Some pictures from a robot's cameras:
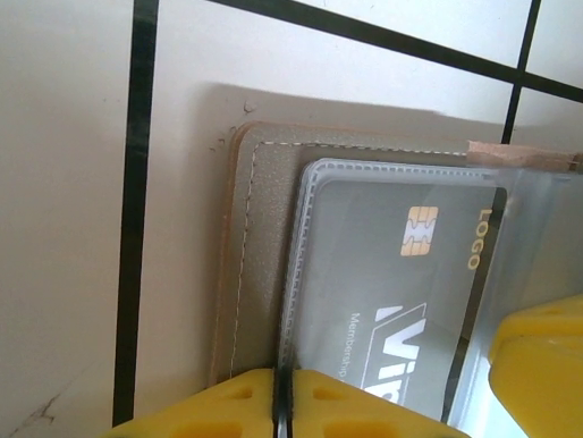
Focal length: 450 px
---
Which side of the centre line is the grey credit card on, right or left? right
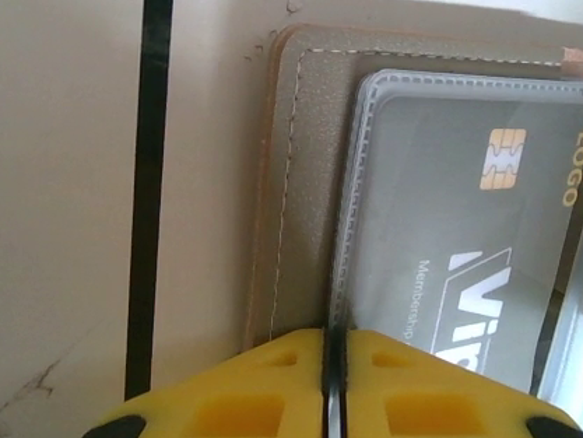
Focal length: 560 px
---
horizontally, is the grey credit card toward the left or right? right
